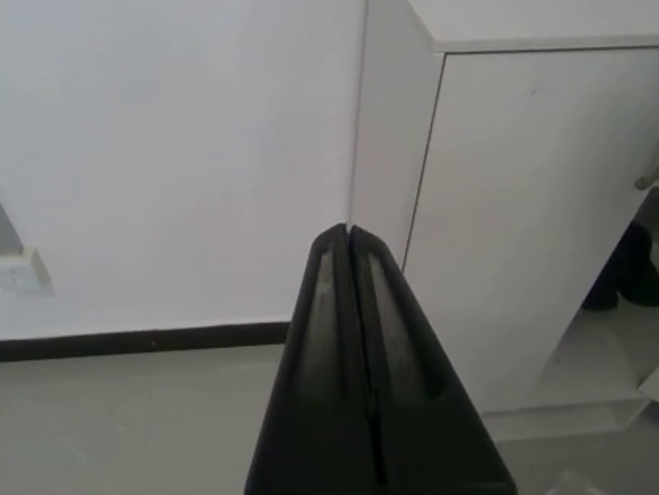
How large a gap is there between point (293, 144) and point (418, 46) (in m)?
0.355

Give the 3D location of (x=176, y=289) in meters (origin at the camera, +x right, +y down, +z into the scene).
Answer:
(-0.285, 0.077, 0.941)

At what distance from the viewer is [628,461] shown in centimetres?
96.8

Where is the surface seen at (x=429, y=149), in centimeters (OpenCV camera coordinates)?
(8.4, -8.3, 44.5)

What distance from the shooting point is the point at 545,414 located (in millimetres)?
991

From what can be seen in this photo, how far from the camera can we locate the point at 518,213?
0.521m

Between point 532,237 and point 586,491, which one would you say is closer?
point 532,237

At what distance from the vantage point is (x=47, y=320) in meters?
0.954

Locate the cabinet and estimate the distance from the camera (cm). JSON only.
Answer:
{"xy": [543, 14], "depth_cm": 42.0}

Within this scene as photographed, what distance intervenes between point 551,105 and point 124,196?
61.2 cm

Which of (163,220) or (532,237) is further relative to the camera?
(163,220)

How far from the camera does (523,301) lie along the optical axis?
0.633 m

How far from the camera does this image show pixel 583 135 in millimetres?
464

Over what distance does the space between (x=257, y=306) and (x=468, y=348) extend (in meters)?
0.451

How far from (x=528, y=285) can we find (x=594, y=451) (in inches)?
22.30

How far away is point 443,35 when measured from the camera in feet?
1.293

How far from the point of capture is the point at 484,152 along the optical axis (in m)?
0.459

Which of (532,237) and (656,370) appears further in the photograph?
(656,370)
